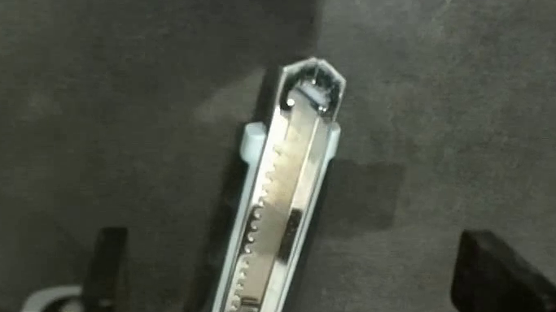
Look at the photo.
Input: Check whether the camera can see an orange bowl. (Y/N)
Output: N.
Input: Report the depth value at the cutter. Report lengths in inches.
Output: 8.6
